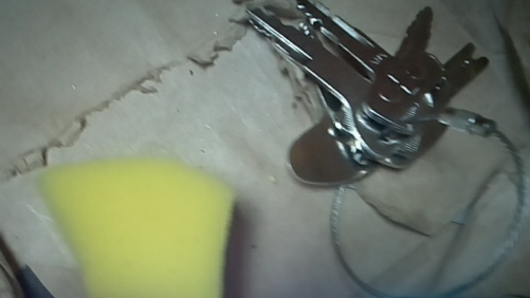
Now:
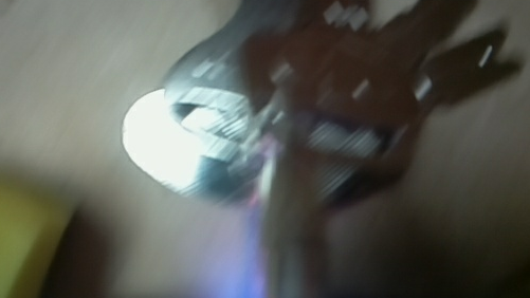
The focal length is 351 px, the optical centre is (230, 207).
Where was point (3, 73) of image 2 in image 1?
[158, 130]
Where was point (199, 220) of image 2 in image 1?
[305, 195]
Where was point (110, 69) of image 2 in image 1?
[230, 115]
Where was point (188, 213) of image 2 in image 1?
[297, 193]
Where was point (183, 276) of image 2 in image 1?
[302, 234]
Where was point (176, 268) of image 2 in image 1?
[296, 230]
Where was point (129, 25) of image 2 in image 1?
[237, 89]
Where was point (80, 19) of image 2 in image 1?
[205, 90]
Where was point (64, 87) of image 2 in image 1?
[202, 131]
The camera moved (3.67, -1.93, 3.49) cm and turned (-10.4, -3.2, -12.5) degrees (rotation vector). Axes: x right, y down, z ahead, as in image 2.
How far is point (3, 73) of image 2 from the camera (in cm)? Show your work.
Same point in image 1: (158, 130)
Lens distortion: too large to triangulate
Depth ≈ 6.6 cm
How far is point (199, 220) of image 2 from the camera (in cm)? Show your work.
Same point in image 1: (305, 195)
Lens distortion: small
With the camera's turn undone = (305, 195) rotated by (10.4, 3.2, 12.5) degrees = (335, 149)
Disparity in x = 335 − 199 = 136 px
Pixels from centre = 335 − 230 = 105 px
Depth = (focal length × move right − pixels from centre × move ahead) ÷ disparity = (351 × 3.67 − 105 × 3.49) ÷ 136 = (1288.17 − 366.45) ÷ 136 = 921.72 ÷ 136 = 6.8 cm
